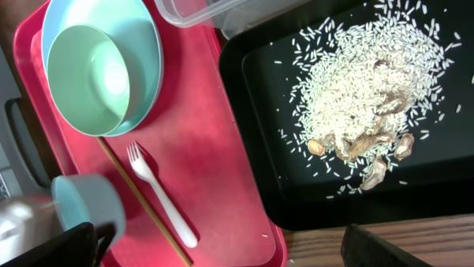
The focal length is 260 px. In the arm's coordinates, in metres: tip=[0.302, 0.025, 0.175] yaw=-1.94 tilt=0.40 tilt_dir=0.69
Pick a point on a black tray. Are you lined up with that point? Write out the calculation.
Black tray: pixel (436, 170)
Where the gripper would land: (282, 137)
Error right in the picture: about 0.134 m
Error up in the picture: about -0.018 m
Picture right, in the arm's axes = (cos(yaw), sin(yaw)) = (cos(-1.94), sin(-1.94)) = (-0.361, -0.933)
Picture up, in the arm's axes = (-sin(yaw), cos(yaw)) = (0.933, -0.361)
Move = error right * picture right + error up * picture up = 0.134 * (-0.361, -0.933) + (-0.018) * (0.933, -0.361) = (-0.065, -0.119) m
Goal = tip + move = (0.302, 0.025) + (-0.065, -0.119) = (0.237, -0.094) m
Distance to move = sqrt((-0.065)^2 + (-0.119)^2) = 0.136 m
Lined up (within 0.02 m)? 0.136 >= 0.02, so no
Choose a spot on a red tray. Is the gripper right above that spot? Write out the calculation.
Red tray: pixel (187, 133)
Where the gripper would land: (282, 137)
Error right in the picture: about -0.110 m
Error up in the picture: about -0.006 m
Picture right, in the arm's axes = (cos(yaw), sin(yaw)) = (cos(-1.94), sin(-1.94)) = (-0.361, -0.933)
Picture up, in the arm's axes = (-sin(yaw), cos(yaw)) = (0.933, -0.361)
Move = error right * picture right + error up * picture up = -0.110 * (-0.361, -0.933) + (-0.006) * (0.933, -0.361) = (0.034, 0.105) m
Goal = tip + move = (0.302, 0.025) + (0.034, 0.105) = (0.336, 0.130) m
Distance to move = sqrt(0.034^2 + 0.105^2) = 0.110 m
Lined up (within 0.02 m)? 0.110 >= 0.02, so no
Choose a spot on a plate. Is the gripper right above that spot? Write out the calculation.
Plate: pixel (121, 16)
Where the gripper would land: (282, 137)
Error right in the picture: about -0.190 m
Error up in the picture: about 0.126 m
Picture right, in the arm's axes = (cos(yaw), sin(yaw)) = (cos(-1.94), sin(-1.94)) = (-0.361, -0.933)
Picture up, in the arm's axes = (-sin(yaw), cos(yaw)) = (0.933, -0.361)
Move = error right * picture right + error up * picture up = -0.190 * (-0.361, -0.933) + 0.126 * (0.933, -0.361) = (0.186, 0.132) m
Goal = tip + move = (0.302, 0.025) + (0.186, 0.132) = (0.488, 0.157) m
Distance to move = sqrt(0.186^2 + 0.132^2) = 0.228 m
Lined up (within 0.02 m)? 0.228 >= 0.02, so no
